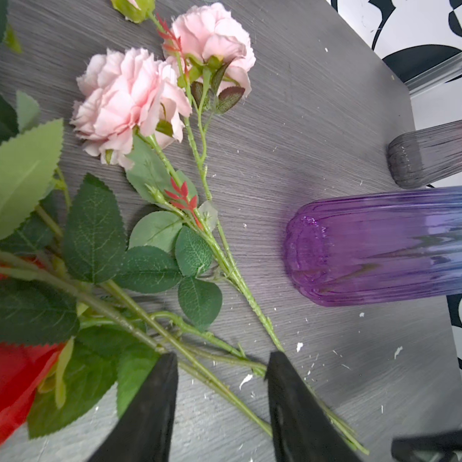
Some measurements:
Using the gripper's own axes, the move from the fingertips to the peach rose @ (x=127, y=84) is 2.0 in to the left, 3.4 in up and 3.9 in forward.
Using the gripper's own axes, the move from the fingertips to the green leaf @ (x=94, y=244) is 2.6 in to the left, 0.7 in up and 2.2 in forward.
